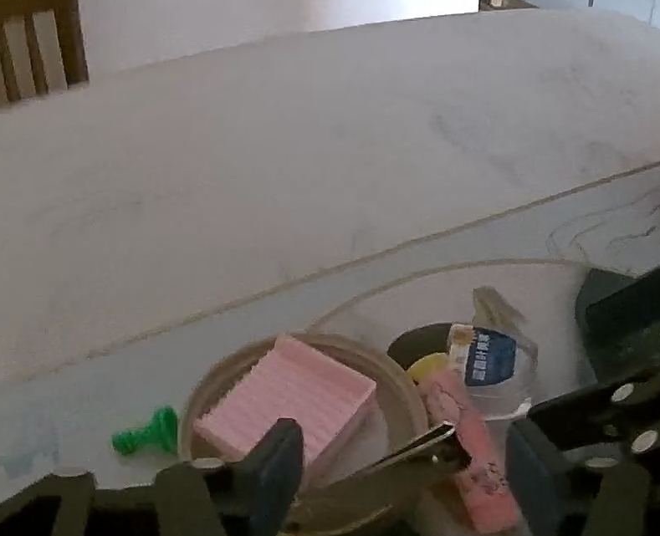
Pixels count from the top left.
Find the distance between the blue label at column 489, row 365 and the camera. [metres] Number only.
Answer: 0.208
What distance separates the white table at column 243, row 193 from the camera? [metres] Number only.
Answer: 0.328
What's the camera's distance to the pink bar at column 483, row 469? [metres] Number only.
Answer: 0.174
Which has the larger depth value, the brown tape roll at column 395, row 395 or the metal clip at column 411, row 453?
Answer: brown tape roll
